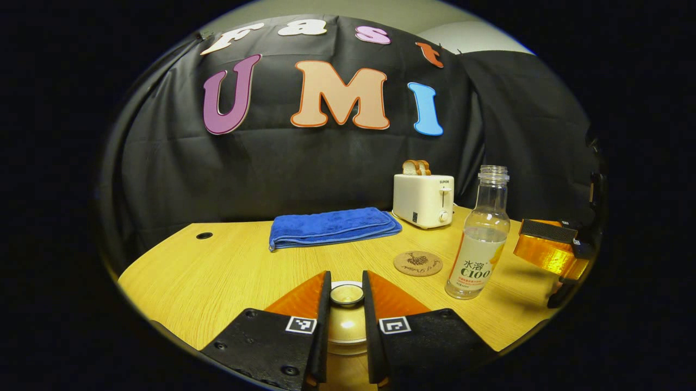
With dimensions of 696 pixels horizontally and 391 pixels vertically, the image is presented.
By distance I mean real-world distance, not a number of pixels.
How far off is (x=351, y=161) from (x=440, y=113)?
1.567ft

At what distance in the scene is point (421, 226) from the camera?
43.3 cm

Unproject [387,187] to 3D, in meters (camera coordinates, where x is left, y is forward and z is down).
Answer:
(-0.151, 0.617, -0.047)

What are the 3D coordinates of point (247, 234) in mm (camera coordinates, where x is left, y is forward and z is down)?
(276, 418, 115)

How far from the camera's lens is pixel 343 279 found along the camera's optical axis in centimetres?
24.2

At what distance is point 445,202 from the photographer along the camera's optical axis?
0.403m

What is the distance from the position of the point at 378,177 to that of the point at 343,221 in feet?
0.750

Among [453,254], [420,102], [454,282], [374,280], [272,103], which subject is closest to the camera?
[374,280]

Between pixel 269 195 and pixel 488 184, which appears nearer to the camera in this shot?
pixel 488 184

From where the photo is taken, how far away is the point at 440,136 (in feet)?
1.998

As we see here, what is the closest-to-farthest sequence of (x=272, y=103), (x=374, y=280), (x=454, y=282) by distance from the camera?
(x=374, y=280)
(x=454, y=282)
(x=272, y=103)

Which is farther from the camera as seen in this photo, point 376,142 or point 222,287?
point 376,142

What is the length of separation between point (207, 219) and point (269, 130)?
1.382 feet

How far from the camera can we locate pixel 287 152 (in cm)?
51.0

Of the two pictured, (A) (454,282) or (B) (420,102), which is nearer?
(A) (454,282)

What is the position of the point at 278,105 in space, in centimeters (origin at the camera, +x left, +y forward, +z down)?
(22.0, 45.4, -34.2)

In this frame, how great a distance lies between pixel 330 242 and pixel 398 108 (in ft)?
1.904

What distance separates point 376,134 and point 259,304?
613mm

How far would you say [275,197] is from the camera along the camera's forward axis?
1.760ft

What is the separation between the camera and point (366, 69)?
493 millimetres

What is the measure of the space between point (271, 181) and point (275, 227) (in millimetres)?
186

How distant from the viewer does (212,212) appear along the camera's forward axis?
1.585ft

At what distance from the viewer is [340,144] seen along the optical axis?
54.5cm
